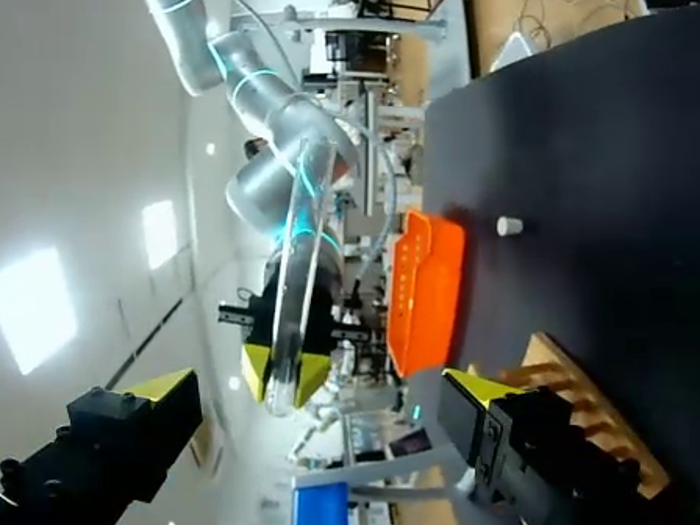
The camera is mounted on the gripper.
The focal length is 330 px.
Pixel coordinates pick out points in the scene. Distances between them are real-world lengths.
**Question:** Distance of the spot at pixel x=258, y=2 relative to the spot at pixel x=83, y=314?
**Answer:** Close to 5.56 m.

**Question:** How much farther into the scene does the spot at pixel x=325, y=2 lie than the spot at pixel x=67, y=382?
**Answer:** 2.93 m, approximately.

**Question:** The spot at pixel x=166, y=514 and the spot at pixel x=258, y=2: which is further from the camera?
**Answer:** The farther one is the spot at pixel x=258, y=2.

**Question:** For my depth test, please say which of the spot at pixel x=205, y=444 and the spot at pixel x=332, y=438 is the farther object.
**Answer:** Looks like the spot at pixel x=332, y=438.

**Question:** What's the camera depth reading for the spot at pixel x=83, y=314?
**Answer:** It's 1.73 m away.

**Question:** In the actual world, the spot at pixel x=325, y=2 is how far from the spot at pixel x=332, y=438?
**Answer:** 7.44 m

